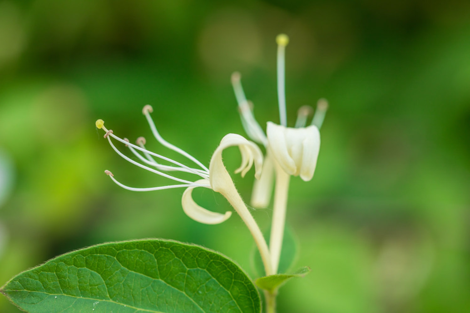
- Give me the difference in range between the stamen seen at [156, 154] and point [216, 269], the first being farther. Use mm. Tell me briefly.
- The stamen seen at [156, 154] sits 21 millimetres further back.
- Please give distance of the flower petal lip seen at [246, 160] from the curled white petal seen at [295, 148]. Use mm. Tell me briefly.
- Around 14 millimetres, point to point.
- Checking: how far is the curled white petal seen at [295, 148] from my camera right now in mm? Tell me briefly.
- Roughly 125 millimetres.
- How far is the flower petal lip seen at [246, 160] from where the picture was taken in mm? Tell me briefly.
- 135 millimetres or so.
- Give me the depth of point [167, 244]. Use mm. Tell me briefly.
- Looks like 116 millimetres.
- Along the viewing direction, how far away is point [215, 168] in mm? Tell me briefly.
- 124 millimetres, roughly.
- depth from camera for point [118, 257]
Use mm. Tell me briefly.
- 116 millimetres from the camera.
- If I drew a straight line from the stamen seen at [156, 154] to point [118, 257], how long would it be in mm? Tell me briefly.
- It's about 30 millimetres.
